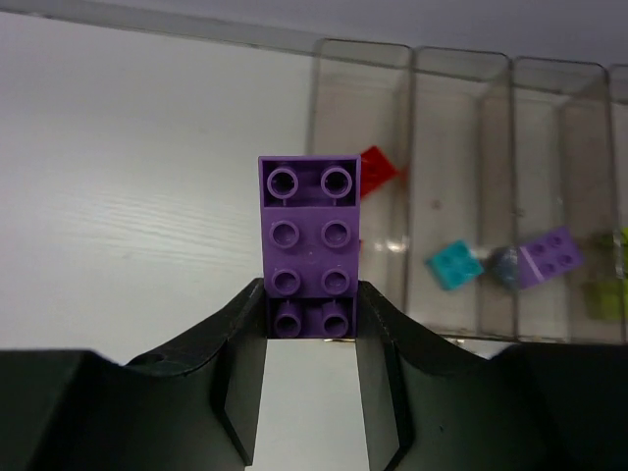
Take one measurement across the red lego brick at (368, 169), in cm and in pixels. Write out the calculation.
Real size ≈ 2.8 cm
Opposite edges: (361, 158), (380, 186)
Apparent size = √((380 - 361)² + (186 - 158)²) = 34 px
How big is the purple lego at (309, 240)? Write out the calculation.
Real size ≈ 6.2 cm
Opposite edges: (309, 156), (309, 337)
Apparent size = 337 - 156 = 181 px
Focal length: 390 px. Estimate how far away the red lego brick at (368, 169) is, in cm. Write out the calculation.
Distance from the camera = focal length × real size / apparent size = 390 × 2.8 / 34 = 32.1 cm
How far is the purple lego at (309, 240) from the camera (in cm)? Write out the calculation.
Distance from the camera = focal length × real size / apparent size = 390 × 6.2 / 181 = 13.4 cm
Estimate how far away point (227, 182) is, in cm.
34.6
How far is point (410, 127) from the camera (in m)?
0.337
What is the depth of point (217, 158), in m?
0.350
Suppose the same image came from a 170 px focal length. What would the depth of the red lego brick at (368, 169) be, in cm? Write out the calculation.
Distance from the camera = focal length × real size / apparent size = 170 × 2.8 / 34 = 14.0 cm
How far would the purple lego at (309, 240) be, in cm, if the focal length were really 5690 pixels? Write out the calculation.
Distance from the camera = focal length × real size / apparent size = 5690 × 6.2 / 181 = 194.9 cm
